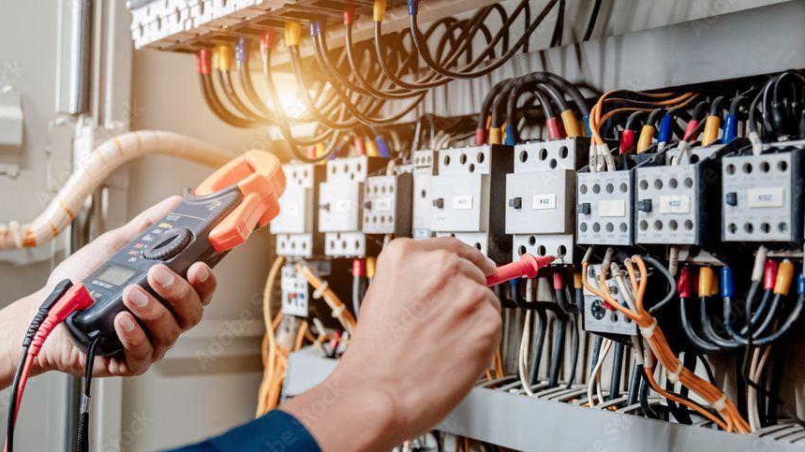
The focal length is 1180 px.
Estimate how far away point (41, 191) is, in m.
1.241
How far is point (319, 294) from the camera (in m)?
1.186
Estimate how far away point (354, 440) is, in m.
0.638
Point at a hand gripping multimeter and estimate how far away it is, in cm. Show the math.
Position in the image: (182, 241)
Edges: (71, 331), (279, 163)
Size in the image = √((279 - 71)² + (331 - 163)²) = 267 px
True size ≈ 21.0 cm
Distance = focal length · true size / size in the image = 1180 · 21.0 / 267 = 92.8 cm
